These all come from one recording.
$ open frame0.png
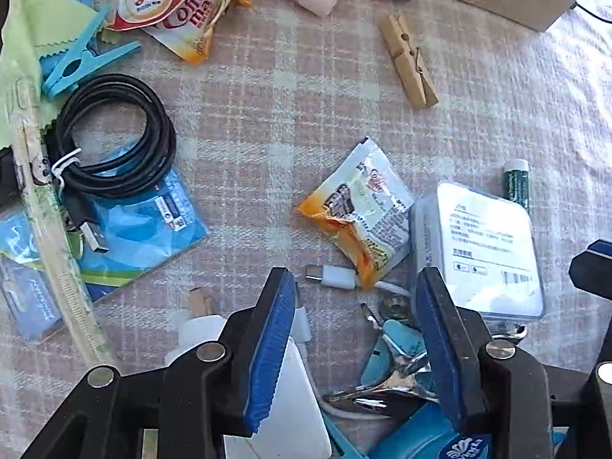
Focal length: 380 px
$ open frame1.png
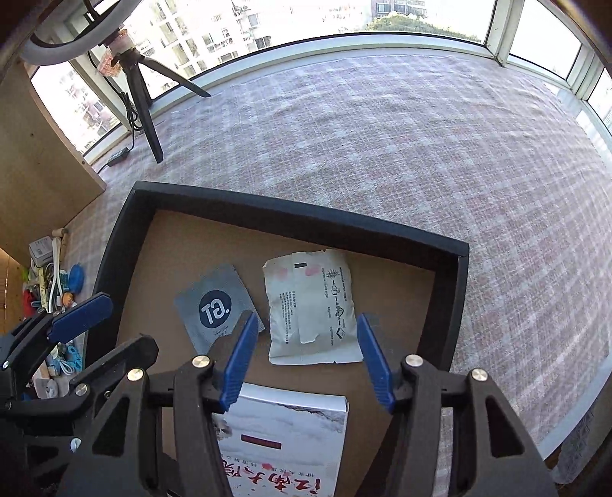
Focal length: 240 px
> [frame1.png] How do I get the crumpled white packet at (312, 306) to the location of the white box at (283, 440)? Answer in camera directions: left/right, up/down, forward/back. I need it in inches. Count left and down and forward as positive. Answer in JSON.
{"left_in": 0.8, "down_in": 3.5, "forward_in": -1.6}
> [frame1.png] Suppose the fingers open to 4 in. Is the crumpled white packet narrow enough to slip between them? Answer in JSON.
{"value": true}
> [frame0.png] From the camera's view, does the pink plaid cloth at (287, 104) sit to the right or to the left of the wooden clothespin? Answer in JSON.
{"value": "left"}
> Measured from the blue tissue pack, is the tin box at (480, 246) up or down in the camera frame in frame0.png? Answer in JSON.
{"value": "up"}
